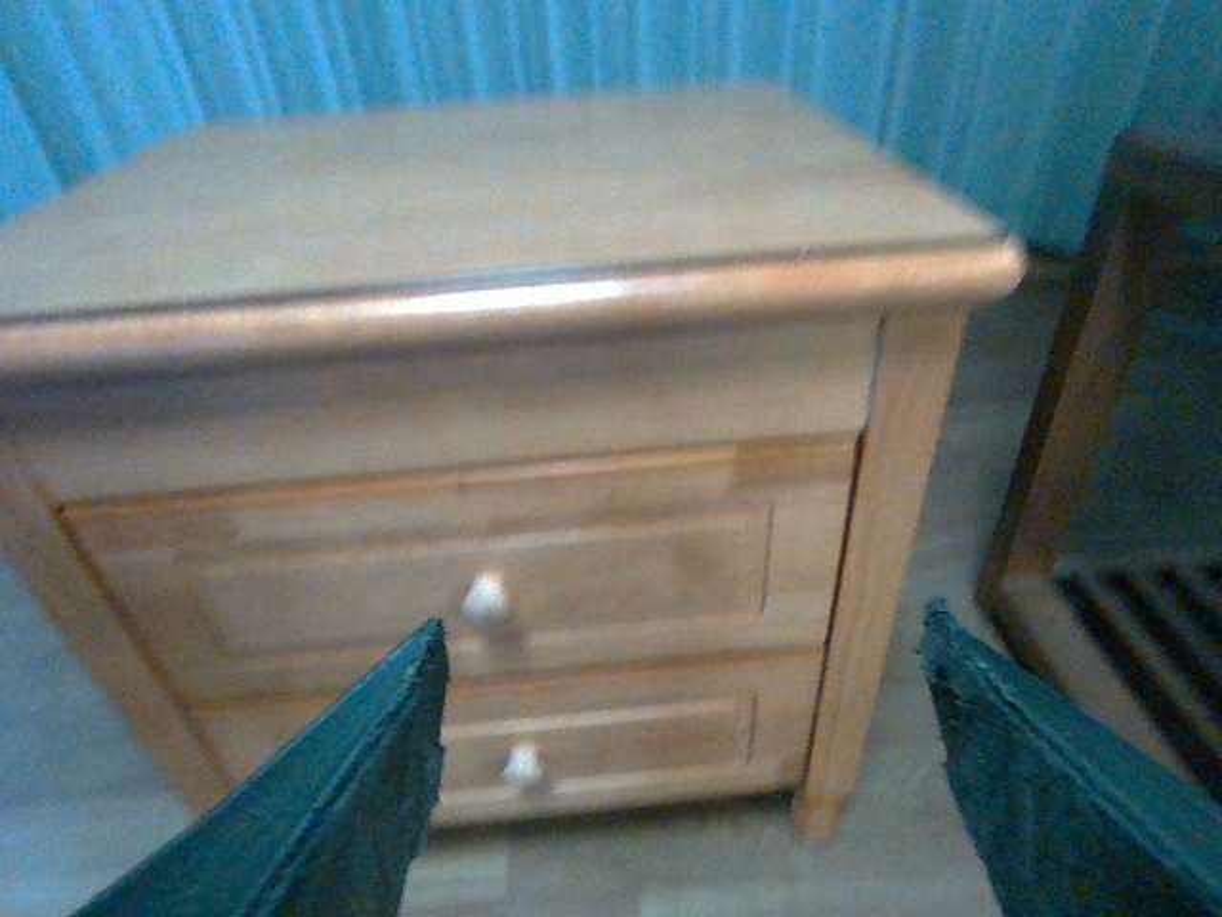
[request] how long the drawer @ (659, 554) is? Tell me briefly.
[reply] It's 382 mm long.
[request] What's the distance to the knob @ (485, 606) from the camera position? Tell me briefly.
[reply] Somewhere near 401 mm.
